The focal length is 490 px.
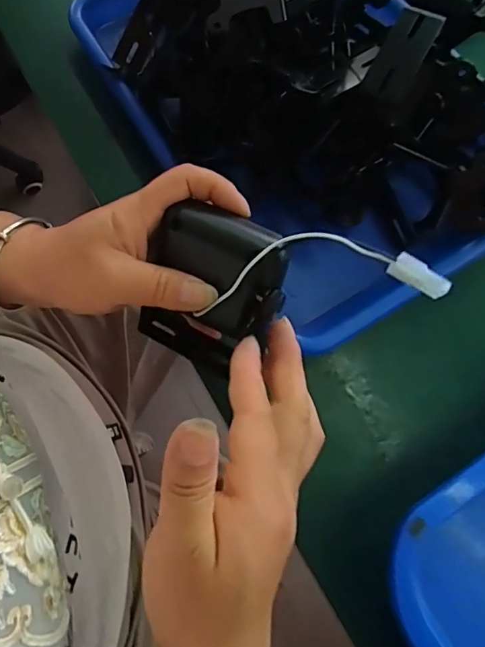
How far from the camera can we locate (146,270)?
9.85 inches

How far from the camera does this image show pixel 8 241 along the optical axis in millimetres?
264

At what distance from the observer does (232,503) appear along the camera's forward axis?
21.9 centimetres

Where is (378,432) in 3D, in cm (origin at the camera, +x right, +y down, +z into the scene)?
(7.6, 5.8, 34.0)

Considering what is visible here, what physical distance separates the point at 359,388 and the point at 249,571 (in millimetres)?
160

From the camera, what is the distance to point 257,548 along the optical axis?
0.21 metres

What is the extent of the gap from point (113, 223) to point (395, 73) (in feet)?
0.64

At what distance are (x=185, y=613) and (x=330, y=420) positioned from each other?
6.02 inches

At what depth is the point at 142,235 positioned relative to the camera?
0.841 ft

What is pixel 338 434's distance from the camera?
336mm

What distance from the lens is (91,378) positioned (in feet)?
1.49

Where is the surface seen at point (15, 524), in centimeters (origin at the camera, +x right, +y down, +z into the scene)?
(-11.1, 9.2, 23.9)

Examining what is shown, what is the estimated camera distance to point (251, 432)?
229mm

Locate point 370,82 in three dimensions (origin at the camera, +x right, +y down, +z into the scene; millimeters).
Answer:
(76, -151, 293)

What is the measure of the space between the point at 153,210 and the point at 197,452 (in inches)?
4.91

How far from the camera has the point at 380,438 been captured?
0.34 m
